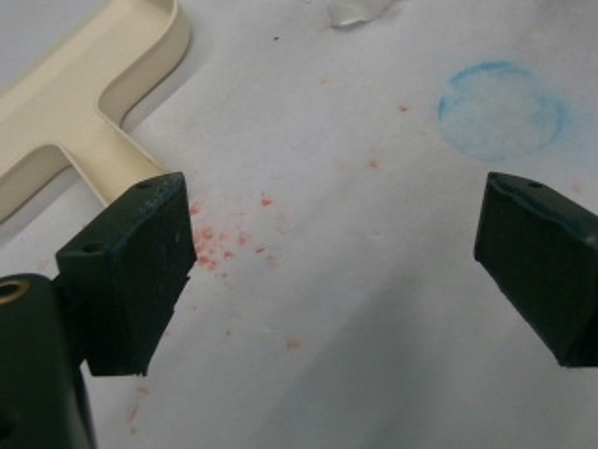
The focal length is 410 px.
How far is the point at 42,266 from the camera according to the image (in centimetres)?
18.7

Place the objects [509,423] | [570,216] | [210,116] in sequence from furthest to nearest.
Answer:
[210,116] > [509,423] > [570,216]

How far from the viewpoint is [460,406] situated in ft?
0.386

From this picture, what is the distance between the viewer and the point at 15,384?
5.3cm

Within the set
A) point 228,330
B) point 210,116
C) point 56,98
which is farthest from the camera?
point 56,98

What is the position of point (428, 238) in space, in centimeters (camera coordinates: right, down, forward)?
(4.6, 0.5, 14.2)

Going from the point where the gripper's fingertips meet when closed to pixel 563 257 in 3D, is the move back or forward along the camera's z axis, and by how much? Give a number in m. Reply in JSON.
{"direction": "back", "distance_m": 0.031}

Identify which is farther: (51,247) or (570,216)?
(51,247)

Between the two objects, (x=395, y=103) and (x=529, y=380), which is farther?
(x=395, y=103)

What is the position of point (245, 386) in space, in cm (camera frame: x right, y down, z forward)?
(-1.8, 5.5, 13.8)

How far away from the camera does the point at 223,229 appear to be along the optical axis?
16.8cm

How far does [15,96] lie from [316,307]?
0.237m

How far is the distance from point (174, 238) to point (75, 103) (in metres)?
0.181

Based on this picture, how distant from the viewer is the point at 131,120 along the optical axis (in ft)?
0.703

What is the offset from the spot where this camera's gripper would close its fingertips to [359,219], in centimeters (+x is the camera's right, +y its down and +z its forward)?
(1.4, 0.3, 4.6)

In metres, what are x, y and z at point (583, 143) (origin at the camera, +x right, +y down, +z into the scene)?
(0.103, -0.029, 0.141)

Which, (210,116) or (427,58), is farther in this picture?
(210,116)

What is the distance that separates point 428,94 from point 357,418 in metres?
0.128

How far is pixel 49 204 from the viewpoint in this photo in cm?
20.4

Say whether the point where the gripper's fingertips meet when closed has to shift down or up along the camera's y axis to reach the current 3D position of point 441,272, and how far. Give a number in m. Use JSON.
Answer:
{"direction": "down", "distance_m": 0.021}

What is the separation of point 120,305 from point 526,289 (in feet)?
0.276

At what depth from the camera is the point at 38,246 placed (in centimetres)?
19.4

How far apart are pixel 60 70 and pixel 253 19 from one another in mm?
125

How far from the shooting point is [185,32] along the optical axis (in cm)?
22.0

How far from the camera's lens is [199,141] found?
0.194 metres

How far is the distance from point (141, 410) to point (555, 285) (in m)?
0.136

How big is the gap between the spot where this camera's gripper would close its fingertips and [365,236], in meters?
0.046
